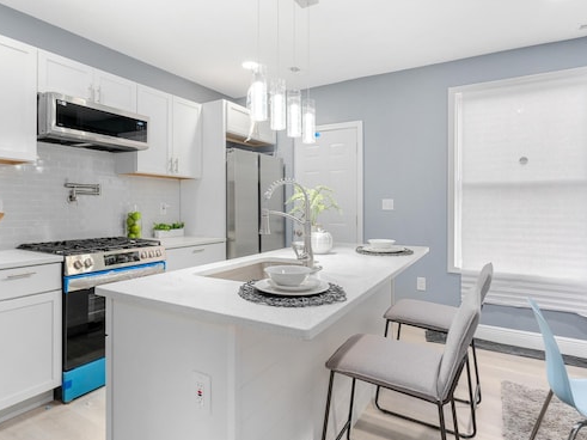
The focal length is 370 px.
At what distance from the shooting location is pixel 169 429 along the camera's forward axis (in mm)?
1309

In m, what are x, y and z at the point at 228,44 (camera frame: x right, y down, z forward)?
(-0.57, -1.54, 3.23)

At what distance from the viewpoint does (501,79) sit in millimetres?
3514

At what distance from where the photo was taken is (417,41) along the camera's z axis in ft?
10.7

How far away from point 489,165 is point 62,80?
367cm

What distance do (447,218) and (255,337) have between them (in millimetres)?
3006

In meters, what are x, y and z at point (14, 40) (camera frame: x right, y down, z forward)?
(-1.89, -1.22, 2.40)

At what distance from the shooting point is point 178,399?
1.28m

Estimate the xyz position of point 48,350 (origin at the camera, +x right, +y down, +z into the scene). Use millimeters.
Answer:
(-1501, 800, 2197)

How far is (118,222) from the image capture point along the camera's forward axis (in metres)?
3.35

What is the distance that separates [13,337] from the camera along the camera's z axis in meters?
2.03

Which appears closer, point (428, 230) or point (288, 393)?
point (288, 393)

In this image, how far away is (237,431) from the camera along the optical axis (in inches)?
46.1

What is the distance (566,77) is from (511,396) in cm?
264

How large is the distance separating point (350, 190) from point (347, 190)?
0.04 metres

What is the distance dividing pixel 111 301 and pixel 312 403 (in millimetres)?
977

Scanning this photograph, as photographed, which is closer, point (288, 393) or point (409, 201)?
point (288, 393)

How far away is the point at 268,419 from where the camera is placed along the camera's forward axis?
1.34m

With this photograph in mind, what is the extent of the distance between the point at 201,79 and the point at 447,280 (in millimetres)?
3338

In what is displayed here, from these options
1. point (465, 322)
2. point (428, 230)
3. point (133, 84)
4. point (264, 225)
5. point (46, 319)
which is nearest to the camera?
point (465, 322)

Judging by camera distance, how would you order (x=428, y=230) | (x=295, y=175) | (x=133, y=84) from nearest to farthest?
(x=133, y=84)
(x=428, y=230)
(x=295, y=175)

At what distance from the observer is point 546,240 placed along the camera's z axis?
11.1 ft

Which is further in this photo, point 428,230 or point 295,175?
point 295,175
